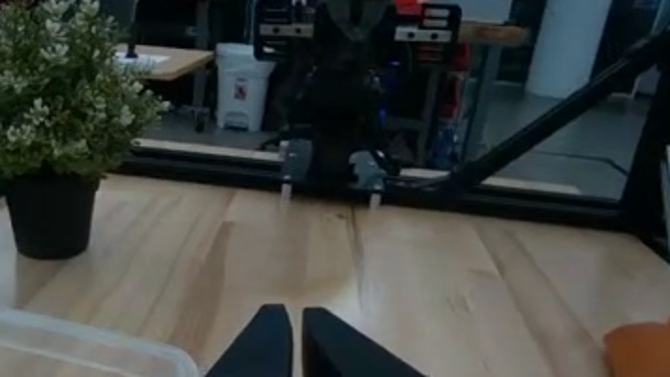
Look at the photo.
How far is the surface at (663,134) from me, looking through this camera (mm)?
788
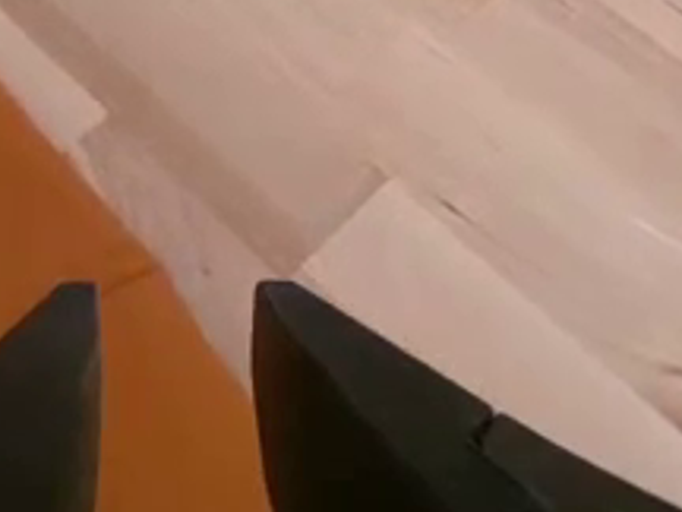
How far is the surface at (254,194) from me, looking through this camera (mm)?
325
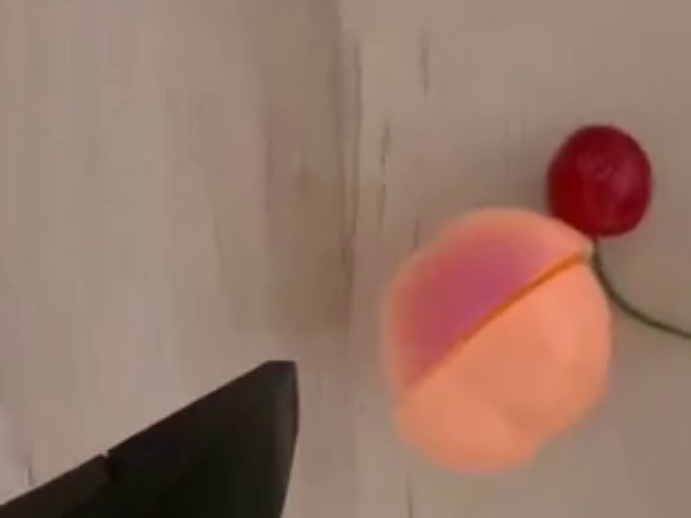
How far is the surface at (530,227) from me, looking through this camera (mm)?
150
